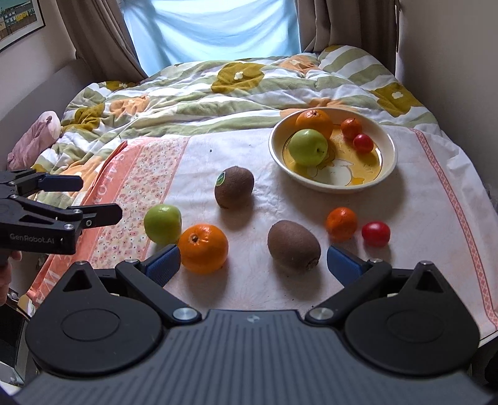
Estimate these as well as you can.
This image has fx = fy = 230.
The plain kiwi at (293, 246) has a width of 0.060 m.
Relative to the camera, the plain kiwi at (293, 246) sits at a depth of 0.227 m.
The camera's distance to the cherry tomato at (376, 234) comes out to 0.230 m.
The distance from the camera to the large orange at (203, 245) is 0.233 m.
